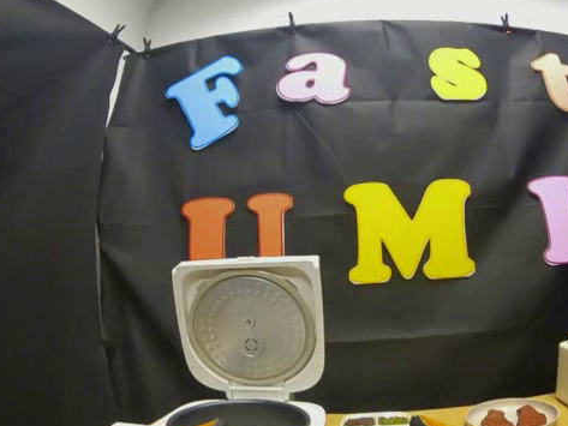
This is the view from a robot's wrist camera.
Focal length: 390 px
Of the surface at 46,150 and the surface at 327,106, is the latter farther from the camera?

yes

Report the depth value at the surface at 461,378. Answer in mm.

807 mm

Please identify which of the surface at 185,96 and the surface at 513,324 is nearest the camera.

the surface at 513,324

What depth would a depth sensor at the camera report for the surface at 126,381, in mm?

931 mm

